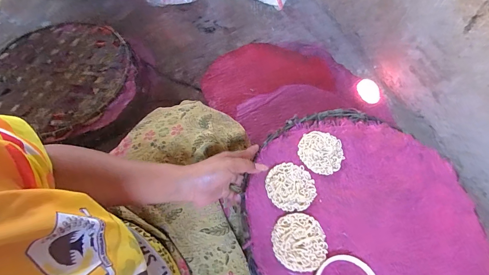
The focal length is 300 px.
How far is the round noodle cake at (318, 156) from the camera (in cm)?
50.6
